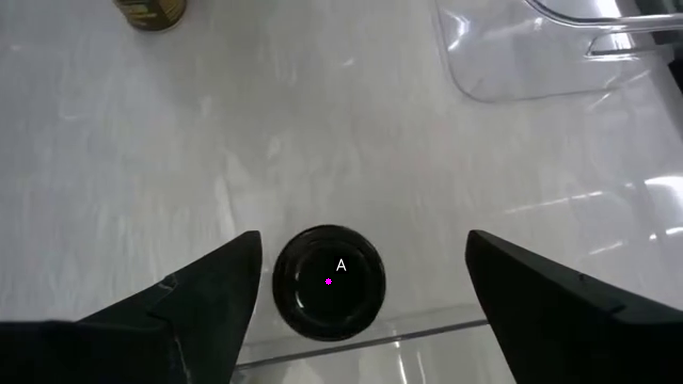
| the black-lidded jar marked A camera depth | 5.4 inches |
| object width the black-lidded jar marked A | 1.8 inches |
